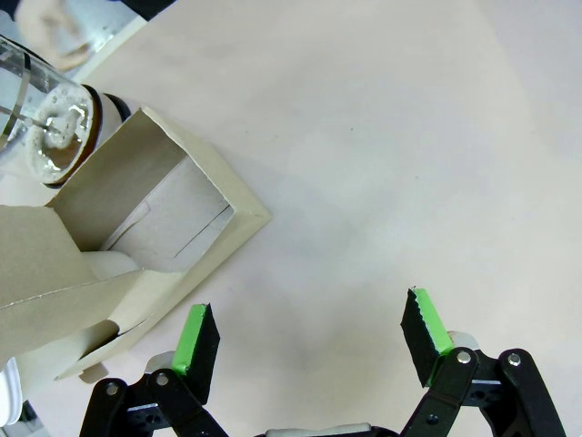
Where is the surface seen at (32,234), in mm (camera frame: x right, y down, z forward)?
(-138, 6, 138)

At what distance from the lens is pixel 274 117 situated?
246 mm

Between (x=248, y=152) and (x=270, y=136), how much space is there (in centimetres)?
2.1

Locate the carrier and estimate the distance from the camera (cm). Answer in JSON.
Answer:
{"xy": [137, 228], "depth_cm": 25.8}

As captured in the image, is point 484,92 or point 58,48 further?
point 58,48

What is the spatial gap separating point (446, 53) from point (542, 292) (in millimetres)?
211

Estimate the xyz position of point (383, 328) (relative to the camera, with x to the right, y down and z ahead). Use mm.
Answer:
(67, 76, 226)

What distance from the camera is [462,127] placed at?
22.4 cm

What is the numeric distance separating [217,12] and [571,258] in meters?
0.383

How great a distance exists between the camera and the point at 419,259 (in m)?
0.225

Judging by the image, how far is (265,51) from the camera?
0.250 meters

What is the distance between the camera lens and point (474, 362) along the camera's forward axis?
3.14 inches

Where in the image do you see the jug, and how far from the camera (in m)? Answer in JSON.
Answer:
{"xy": [46, 127], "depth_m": 0.171}

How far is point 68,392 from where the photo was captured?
0.872 feet

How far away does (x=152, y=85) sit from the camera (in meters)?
0.264

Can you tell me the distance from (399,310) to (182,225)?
0.584 feet

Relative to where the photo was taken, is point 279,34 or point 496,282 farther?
point 279,34

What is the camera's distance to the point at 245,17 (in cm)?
25.4
